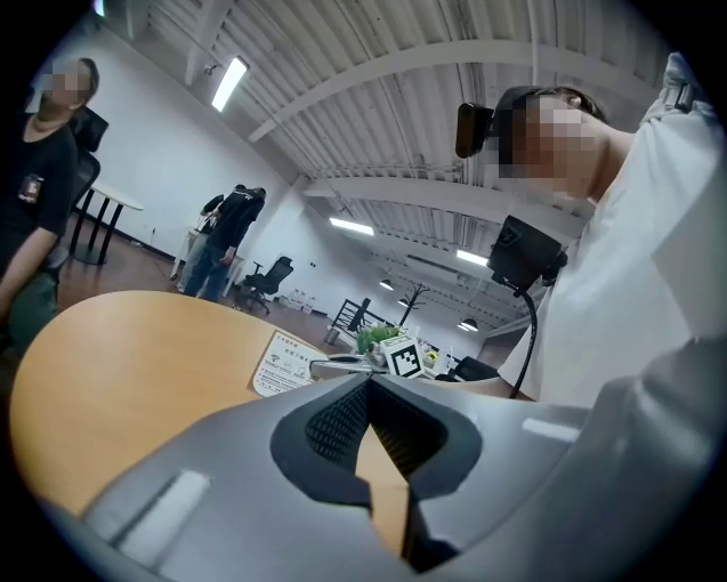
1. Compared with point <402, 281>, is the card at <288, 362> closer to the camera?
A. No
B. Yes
B. Yes
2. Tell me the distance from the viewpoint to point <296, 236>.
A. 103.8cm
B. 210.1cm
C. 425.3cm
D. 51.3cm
C. 425.3cm
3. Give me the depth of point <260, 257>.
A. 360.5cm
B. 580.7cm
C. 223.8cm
A. 360.5cm
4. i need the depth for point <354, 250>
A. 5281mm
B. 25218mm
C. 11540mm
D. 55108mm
A. 5281mm
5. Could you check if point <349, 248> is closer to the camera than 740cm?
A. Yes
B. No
A. Yes
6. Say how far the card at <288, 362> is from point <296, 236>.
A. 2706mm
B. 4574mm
B. 4574mm
